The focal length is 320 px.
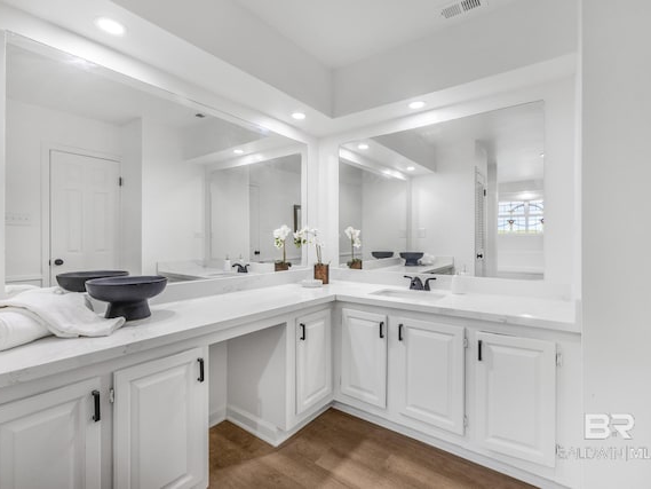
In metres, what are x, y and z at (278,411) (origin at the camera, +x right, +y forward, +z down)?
(-0.29, 2.01, 1.05)

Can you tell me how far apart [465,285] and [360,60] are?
75.3 inches

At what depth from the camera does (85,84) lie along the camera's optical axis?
5.44 ft

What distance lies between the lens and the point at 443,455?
188cm

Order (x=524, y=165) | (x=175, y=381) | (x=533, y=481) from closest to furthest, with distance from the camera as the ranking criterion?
(x=175, y=381), (x=533, y=481), (x=524, y=165)

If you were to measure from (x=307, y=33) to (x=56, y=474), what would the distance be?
8.57 feet

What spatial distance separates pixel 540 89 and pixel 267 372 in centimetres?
253

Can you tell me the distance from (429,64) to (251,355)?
2.32m

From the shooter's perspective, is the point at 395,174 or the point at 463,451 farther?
the point at 395,174

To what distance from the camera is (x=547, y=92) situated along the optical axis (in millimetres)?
2011

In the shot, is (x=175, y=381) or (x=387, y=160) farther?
(x=387, y=160)

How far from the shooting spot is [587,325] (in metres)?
1.19

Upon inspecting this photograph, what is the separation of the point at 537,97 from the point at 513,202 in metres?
0.67

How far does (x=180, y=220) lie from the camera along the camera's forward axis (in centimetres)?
207

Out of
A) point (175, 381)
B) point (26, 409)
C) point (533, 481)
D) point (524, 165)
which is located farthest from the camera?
point (524, 165)

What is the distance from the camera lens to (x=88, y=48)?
5.41 ft

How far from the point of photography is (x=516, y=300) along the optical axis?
1989 mm

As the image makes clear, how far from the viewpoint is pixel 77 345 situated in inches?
46.8

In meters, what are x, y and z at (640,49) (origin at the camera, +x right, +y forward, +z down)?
(1.12, 1.11, -0.69)

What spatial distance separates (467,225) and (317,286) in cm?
128

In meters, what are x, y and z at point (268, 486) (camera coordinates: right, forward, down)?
(-0.29, 1.66, 1.25)

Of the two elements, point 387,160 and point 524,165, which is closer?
point 524,165

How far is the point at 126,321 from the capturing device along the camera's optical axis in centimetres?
150
